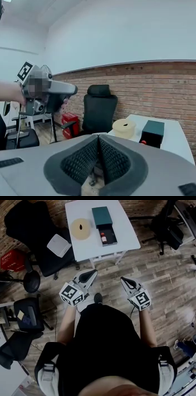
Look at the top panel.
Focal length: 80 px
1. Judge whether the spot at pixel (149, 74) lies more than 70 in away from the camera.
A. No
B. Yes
A
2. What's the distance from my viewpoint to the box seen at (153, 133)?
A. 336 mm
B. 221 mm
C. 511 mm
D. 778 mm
C
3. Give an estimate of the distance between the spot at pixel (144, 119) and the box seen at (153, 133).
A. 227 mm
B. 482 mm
B
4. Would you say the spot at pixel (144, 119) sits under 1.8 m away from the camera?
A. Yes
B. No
A
